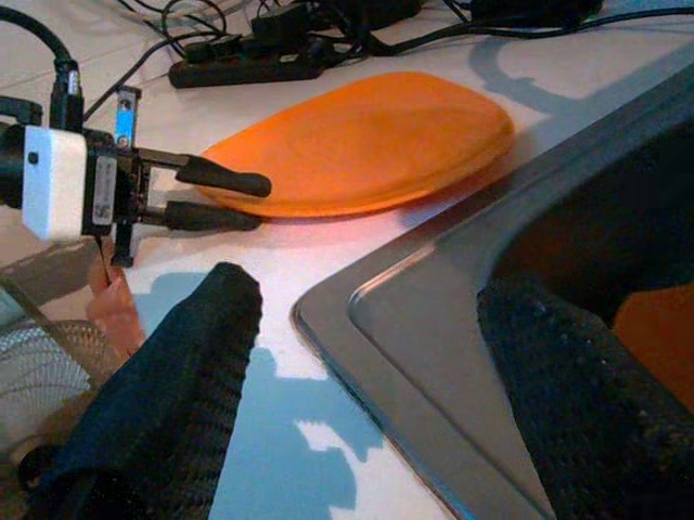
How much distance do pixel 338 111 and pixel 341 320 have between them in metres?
0.239

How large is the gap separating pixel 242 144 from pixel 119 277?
15.0cm

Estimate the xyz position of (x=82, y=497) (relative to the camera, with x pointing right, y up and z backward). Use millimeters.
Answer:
(-31, -30, -51)

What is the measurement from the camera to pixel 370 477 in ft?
0.493

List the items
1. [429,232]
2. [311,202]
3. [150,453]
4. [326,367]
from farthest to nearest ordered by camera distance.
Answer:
[311,202] → [429,232] → [326,367] → [150,453]

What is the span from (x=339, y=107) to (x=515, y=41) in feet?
0.730

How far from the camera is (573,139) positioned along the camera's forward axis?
28.9 cm

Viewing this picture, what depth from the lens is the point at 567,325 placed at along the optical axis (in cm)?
7.3

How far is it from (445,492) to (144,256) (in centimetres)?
25.2

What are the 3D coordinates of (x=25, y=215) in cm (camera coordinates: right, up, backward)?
(-15.0, 1.5, -20.4)

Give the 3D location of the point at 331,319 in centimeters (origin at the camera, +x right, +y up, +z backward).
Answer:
(-0.6, -3.5, -20.8)

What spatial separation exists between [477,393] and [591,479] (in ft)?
0.328

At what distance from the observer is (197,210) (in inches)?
11.16

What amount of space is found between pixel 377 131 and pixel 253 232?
5.05 inches

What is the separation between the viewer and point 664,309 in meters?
0.308

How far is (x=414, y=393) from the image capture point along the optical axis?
167 millimetres

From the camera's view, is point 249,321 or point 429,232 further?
point 429,232

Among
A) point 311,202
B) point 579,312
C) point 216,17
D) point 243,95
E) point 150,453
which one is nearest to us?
point 150,453

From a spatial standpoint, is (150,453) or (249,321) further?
(249,321)

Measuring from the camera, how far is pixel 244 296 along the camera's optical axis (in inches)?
3.50

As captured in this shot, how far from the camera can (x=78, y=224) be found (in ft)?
0.663

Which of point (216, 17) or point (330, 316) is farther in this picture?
point (216, 17)

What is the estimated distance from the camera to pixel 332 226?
0.912 feet
